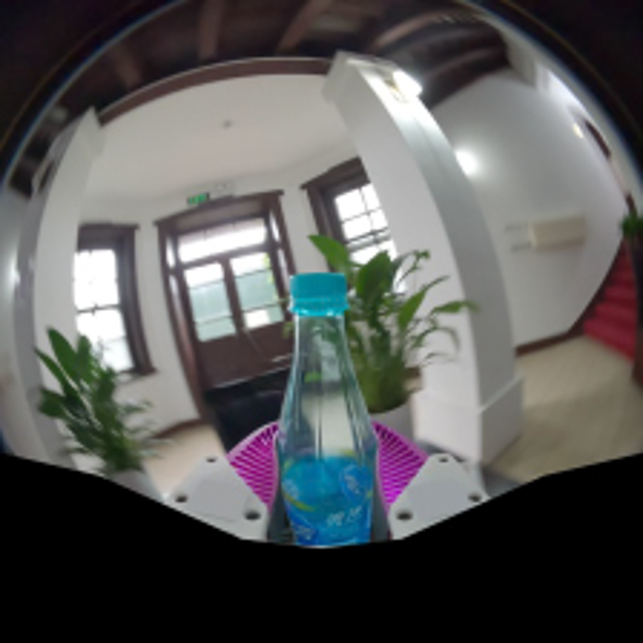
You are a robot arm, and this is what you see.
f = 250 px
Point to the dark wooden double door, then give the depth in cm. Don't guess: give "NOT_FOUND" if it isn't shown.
column 231, row 302, 351 cm

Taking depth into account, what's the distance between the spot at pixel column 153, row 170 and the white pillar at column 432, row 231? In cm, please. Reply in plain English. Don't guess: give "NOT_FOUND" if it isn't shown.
The white pillar at column 432, row 231 lies at a distance from the spot at pixel column 153, row 170 of about 319 cm.

